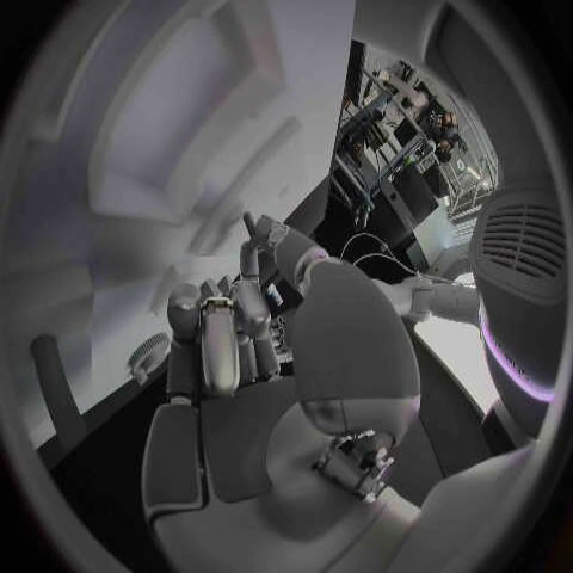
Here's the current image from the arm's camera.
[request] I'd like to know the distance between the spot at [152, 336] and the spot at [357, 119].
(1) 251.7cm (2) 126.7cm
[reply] 2
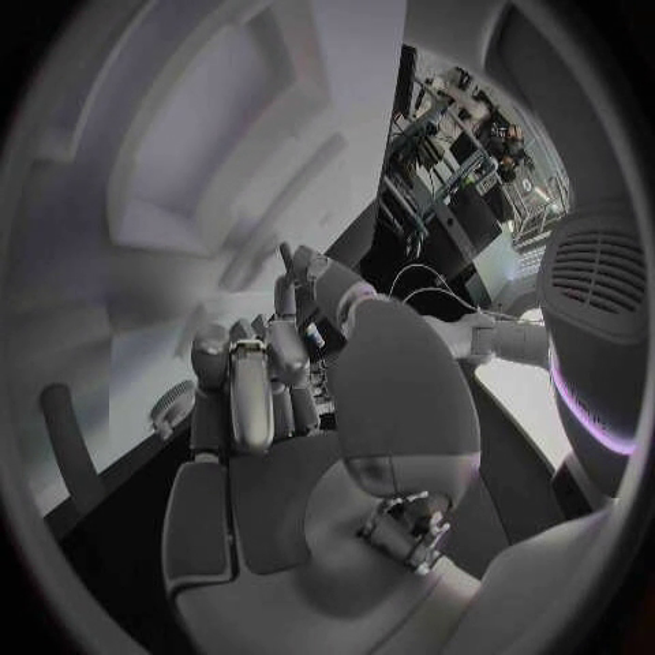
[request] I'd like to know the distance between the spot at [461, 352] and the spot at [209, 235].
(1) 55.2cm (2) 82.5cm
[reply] 1
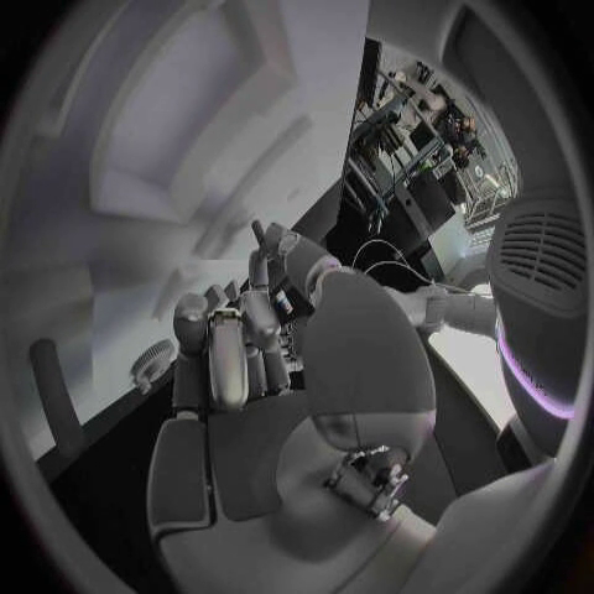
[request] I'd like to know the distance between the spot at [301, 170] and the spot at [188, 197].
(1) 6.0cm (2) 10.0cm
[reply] 2
